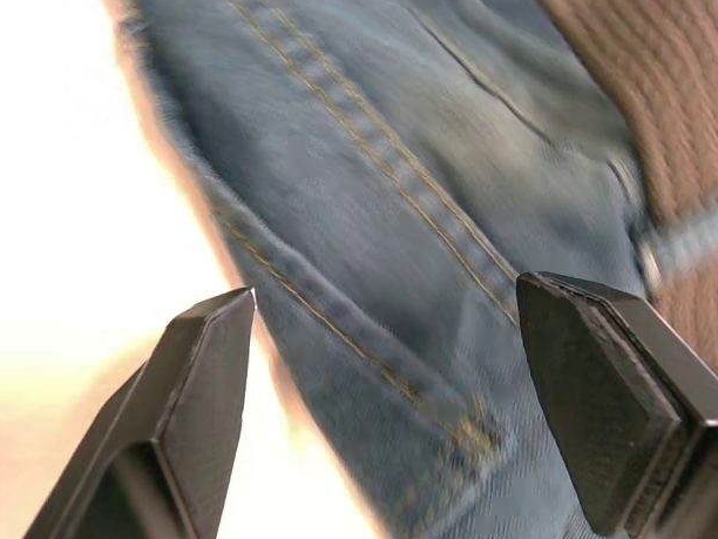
which one is more distant the spot at (468, 375) or the spot at (218, 452) spot at (468, 375)
Which of these two is further from the camera: the spot at (114, 300), the spot at (605, 486)? spot at (114, 300)
Range to the spot at (305, 14)? (Unit: centimeters) Roughly is fine. Leave out the unit. 15
Which lies at the greater depth: the spot at (134, 204) or the spot at (492, 119)? spot at (492, 119)
Can you measure the spot at (605, 486) to the spot at (305, 14)? (Unit: centimeters) Roughly is fine. Leave out the unit. 15
